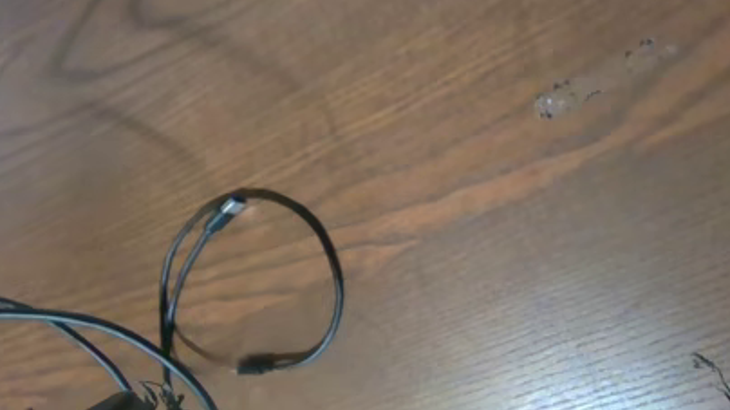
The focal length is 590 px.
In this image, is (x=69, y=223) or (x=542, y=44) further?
(x=69, y=223)

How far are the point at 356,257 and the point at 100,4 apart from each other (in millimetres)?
295

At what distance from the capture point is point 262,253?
42.4 cm

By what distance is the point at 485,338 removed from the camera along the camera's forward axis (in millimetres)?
351

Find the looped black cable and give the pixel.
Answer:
(338,273)

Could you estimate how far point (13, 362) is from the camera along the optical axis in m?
0.546

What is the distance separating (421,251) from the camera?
369mm

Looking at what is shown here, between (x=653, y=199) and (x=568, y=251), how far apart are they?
0.055 metres

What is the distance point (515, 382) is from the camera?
1.125 feet

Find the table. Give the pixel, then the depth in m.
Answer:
[673,230], 0.302 m

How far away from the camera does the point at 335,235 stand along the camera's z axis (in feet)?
1.304

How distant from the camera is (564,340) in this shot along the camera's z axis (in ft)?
1.081

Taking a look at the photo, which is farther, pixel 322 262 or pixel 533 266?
pixel 322 262

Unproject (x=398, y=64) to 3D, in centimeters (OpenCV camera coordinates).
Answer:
(2.2, -8.9, 37.5)

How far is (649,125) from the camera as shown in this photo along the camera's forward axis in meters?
0.307

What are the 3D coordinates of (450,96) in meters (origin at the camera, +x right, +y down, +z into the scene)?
(0.053, -0.066, 0.359)

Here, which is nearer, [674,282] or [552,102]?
[674,282]

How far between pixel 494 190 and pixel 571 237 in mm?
54

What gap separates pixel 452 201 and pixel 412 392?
12.6 centimetres
